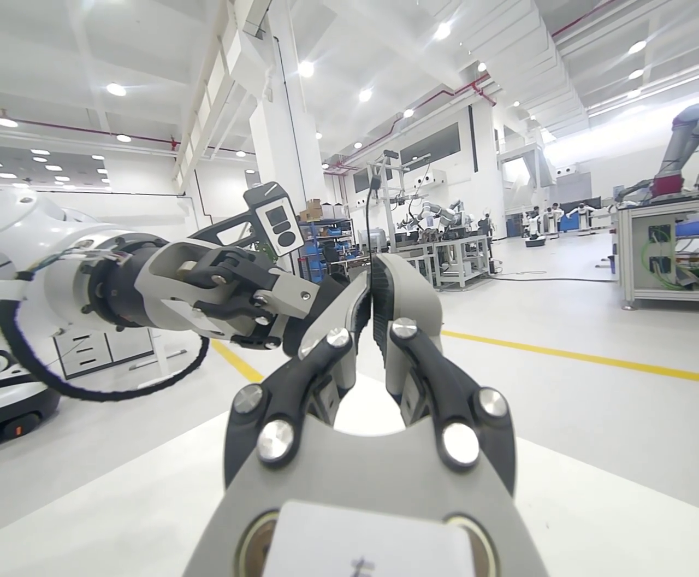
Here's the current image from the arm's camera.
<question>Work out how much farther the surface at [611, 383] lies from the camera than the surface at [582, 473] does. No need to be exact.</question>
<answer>1.1 meters</answer>
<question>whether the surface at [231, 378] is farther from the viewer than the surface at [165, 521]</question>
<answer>Yes</answer>
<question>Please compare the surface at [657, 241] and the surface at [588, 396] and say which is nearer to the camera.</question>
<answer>The surface at [588, 396]</answer>
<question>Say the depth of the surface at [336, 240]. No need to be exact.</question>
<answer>5.6 meters</answer>
